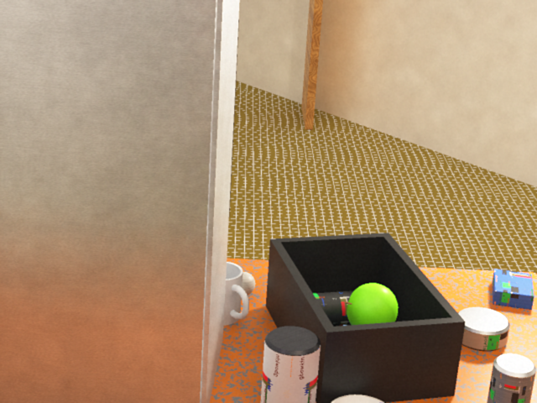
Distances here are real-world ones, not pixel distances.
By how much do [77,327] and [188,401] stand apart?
0.567ft

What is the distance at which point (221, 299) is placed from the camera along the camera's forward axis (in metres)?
1.48

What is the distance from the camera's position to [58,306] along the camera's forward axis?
1298mm

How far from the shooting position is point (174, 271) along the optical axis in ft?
4.17

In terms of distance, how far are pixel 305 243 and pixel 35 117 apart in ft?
1.88

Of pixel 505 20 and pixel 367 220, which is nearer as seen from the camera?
pixel 367 220

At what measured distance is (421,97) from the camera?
175.77 inches

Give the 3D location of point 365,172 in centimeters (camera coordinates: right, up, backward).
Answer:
(39.1, 11.7, -417.7)

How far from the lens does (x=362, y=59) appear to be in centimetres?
466.4

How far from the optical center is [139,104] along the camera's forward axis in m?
1.19

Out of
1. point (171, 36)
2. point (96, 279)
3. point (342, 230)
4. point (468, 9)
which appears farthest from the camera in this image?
point (468, 9)

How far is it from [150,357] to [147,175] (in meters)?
0.25

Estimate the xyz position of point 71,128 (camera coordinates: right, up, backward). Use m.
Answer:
(-0.229, 0.086, -1.209)

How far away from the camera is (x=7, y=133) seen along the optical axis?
121.6cm

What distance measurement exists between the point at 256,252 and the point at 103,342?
2108 mm

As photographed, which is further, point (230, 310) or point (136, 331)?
point (230, 310)

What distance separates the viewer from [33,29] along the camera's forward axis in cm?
116.7

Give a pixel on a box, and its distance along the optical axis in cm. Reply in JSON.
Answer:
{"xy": [513, 289], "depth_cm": 173.8}
